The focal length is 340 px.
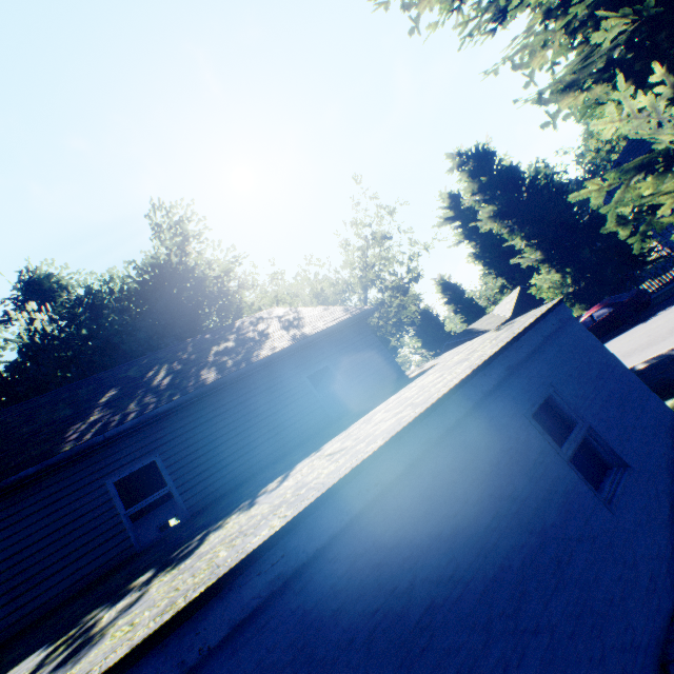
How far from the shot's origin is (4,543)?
19.6ft

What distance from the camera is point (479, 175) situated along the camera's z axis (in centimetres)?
2372

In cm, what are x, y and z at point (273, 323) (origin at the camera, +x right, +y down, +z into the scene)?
(-253, -52, 1336)

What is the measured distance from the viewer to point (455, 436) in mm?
4234

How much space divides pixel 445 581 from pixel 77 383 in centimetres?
1374

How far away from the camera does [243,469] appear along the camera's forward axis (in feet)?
25.8

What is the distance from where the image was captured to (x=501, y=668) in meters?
3.05

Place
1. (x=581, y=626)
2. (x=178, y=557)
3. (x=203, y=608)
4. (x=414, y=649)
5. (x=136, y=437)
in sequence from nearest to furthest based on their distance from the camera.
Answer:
1. (x=203, y=608)
2. (x=414, y=649)
3. (x=581, y=626)
4. (x=178, y=557)
5. (x=136, y=437)

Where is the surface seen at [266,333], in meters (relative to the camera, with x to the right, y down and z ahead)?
(-2.50, -0.13, 12.05)

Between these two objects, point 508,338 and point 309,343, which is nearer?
point 508,338

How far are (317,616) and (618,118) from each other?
729cm

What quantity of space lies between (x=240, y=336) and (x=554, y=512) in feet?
35.6

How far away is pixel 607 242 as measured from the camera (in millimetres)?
21141

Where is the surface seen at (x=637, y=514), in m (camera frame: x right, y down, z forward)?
(4.02, 2.37, 4.51)

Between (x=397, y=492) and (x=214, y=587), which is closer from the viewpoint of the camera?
(x=214, y=587)

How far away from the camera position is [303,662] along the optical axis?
2633 millimetres

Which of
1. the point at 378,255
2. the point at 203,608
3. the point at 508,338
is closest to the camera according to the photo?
the point at 203,608

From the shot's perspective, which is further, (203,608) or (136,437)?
(136,437)

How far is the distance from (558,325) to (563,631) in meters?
4.71

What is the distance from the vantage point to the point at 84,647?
2.88 metres

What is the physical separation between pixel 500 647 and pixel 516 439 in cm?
224

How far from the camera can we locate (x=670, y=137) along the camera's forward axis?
15.9ft

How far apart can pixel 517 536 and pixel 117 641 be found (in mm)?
3888
